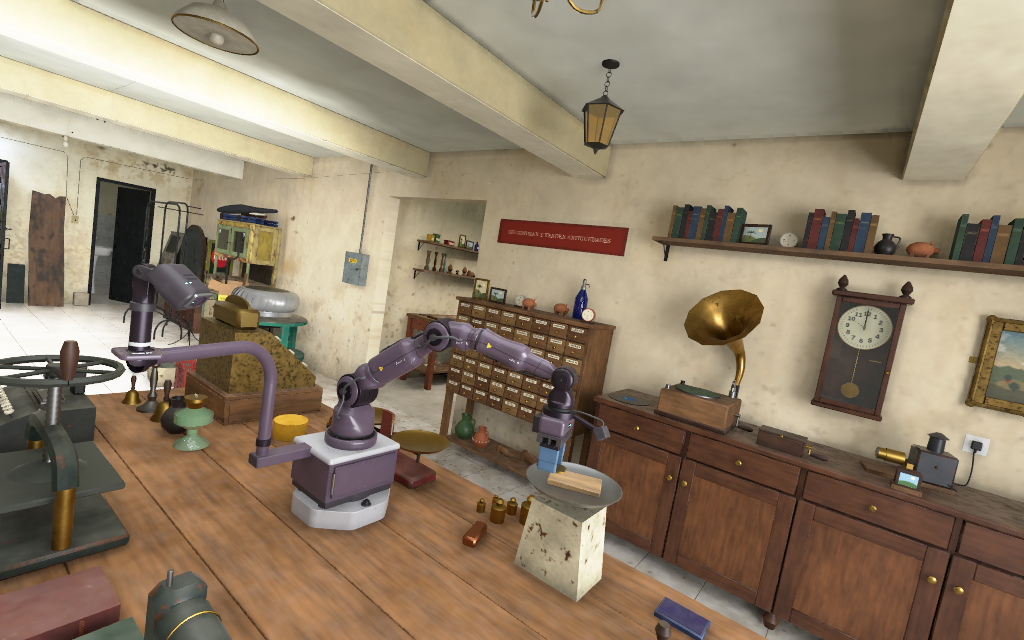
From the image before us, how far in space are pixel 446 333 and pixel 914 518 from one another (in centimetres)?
216.8

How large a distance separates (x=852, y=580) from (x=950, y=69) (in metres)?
2.01

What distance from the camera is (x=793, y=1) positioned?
154.3cm

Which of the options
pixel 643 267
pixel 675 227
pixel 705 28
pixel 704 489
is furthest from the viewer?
pixel 643 267

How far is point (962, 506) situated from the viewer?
6.224 ft

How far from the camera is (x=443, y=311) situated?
624.6 cm

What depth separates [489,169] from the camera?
157.86 inches

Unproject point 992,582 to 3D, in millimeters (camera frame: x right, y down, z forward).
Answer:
(1839, 1005, 1782)

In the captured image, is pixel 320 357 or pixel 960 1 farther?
pixel 320 357

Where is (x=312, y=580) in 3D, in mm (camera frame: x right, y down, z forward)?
(-399, 521, 932)

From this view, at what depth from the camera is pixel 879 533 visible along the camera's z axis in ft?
6.52

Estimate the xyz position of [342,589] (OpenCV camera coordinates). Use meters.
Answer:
(-0.335, 0.533, 0.921)

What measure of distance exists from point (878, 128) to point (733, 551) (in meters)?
2.27

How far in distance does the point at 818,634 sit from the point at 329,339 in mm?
4949

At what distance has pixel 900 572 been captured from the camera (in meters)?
1.95

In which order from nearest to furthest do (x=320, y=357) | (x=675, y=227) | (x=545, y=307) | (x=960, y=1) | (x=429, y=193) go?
1. (x=960, y=1)
2. (x=675, y=227)
3. (x=545, y=307)
4. (x=429, y=193)
5. (x=320, y=357)

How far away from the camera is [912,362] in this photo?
2.33 metres

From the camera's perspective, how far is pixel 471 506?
1.33 metres

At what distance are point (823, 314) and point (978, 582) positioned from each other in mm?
1291

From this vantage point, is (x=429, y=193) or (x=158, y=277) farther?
(x=429, y=193)

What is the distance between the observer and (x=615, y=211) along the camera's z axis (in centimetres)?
330.2

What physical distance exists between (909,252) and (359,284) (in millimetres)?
4451

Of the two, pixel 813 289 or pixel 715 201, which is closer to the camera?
pixel 813 289
